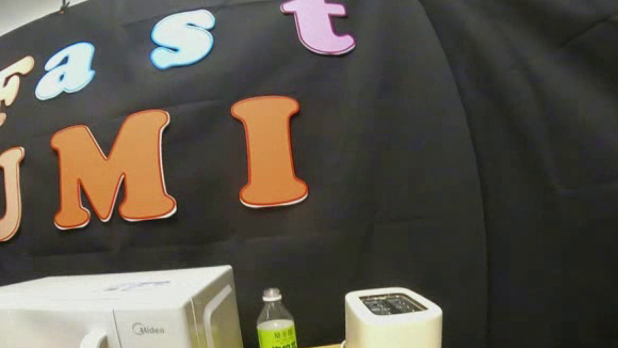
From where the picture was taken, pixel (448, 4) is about 936 millimeters away.
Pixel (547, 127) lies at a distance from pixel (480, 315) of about 568 millimeters.
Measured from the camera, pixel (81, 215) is 727 millimeters away.
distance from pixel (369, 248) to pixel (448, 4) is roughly 927 millimeters
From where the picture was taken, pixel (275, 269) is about 750 millimeters away.
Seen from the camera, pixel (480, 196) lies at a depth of 829 millimeters.
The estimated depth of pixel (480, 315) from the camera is 755 millimeters.
